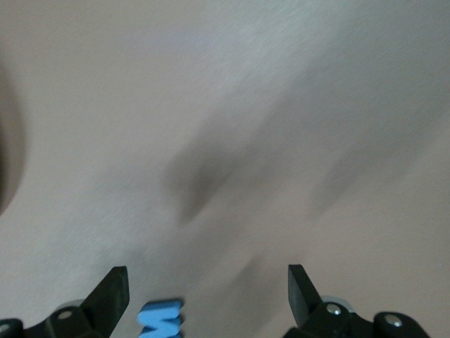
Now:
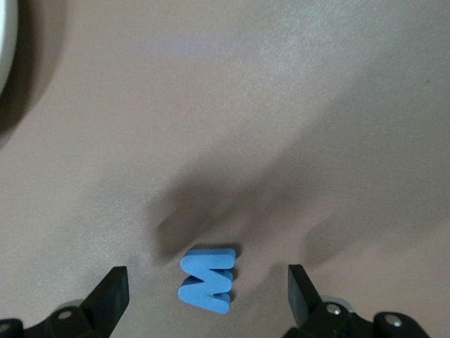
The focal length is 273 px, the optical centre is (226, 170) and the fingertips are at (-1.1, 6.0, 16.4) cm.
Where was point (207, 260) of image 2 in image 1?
[158, 313]
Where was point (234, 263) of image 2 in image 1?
[179, 312]
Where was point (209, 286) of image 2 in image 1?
[161, 332]
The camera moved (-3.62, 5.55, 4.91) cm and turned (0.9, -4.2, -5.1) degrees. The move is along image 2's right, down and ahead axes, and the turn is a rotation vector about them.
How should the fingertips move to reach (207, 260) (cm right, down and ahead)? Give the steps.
Match in image 1: (158, 313)
Lens distortion: small
Corrected for the turn = (158, 313) rotated by (-0.9, 4.2, 5.1) degrees = (166, 310)
Disparity in y = 310 - 260 = 50 px
Pixels from centre = 310 - 170 = 140 px
Depth = (focal length × move down - pixels from centre × move ahead) / disparity = (273 × 5.55 - 140 × 4.91) / 50 = (1515.15 - 687.4) / 50 = 827.75 / 50 = 16.6 cm
Right of the camera = (x - centre x) × depth / focal length = (207 - 226) × 16.6 / 273 = -1.2 cm
Down from the camera = (y - centre y) × depth / focal length = (260 - 170) × 16.6 / 273 = 5.5 cm
Offset = (right, down, depth) - fingertips = (-1.2, 5.5, 16.6) - (-1.1, 6.0, 16.4) = (-0.1, -0.5, 0.2) cm
Between the fingers? yes
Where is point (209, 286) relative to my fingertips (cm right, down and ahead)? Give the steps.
Match in image 1: (161, 332)
Lens distortion: small
Corrected for the turn = (161, 332) rotated by (-0.9, 4.2, 5.1) degrees = (167, 330)
Disparity in y = 330 - 286 = 44 px
Pixels from centre = 330 - 170 = 160 px
Depth = (focal length × move down - pixels from centre × move ahead) / disparity = (273 × 5.55 - 160 × 4.91) / 44 = (1515.15 - 785.6) / 44 = 729.55 / 44 = 16.6 cm
Right of the camera = (x - centre x) × depth / focal length = (209 - 226) × 16.6 / 273 = -1.0 cm
Down from the camera = (y - centre y) × depth / focal length = (286 - 170) × 16.6 / 273 = 7.1 cm
Offset = (right, down, depth) - fingertips = (-1.0, 7.1, 16.6) - (-1.1, 6.0, 16.4) = (0.1, 1.1, 0.2) cm
Between the fingers? maybe
